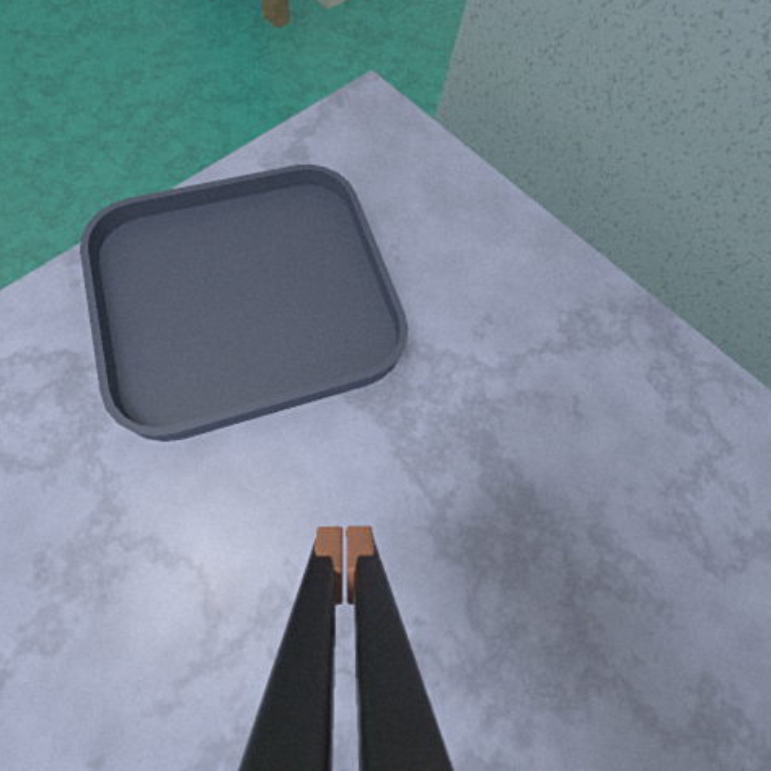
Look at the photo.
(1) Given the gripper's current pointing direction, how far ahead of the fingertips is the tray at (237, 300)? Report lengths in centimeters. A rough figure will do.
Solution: 32 centimeters.
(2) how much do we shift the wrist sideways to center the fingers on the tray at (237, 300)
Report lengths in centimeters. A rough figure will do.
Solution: Left: 10 centimeters.
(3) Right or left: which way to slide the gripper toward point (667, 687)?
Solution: Right.
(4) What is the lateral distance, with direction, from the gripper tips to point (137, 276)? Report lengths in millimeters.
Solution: Left: 199 millimeters.
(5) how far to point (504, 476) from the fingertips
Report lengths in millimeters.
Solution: 297 millimeters.
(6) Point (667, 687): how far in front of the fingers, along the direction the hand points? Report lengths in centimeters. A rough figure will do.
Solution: 17 centimeters.
